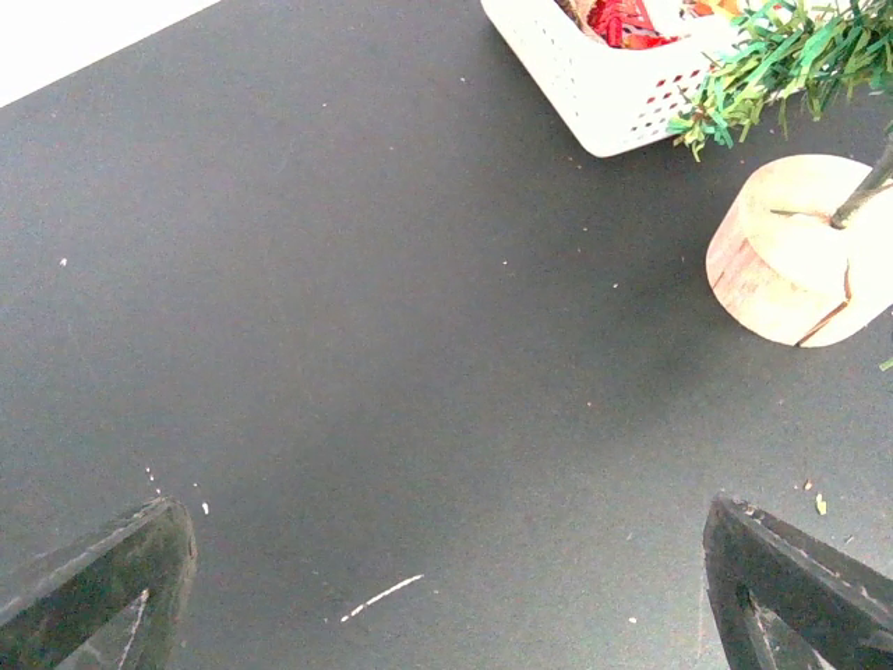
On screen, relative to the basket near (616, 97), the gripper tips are lower.
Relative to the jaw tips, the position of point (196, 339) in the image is higher.
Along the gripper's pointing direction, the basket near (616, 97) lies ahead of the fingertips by 26 centimetres.
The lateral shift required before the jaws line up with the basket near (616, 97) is 9 centimetres to the right.
